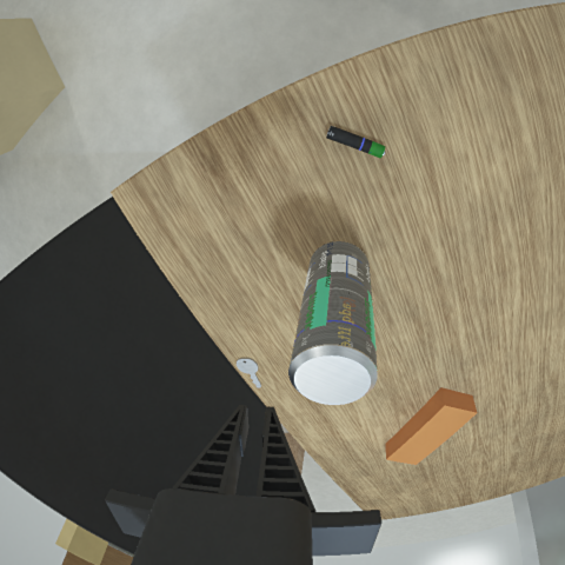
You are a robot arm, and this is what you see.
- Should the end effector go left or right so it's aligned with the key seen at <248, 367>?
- Left.
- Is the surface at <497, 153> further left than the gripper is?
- No.
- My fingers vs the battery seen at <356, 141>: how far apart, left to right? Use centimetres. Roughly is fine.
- 6 cm to the right.
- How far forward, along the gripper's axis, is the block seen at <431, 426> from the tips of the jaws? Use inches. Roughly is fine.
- 7 in.
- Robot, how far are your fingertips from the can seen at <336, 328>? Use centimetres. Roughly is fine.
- 7 cm.
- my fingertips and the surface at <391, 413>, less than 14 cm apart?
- No.
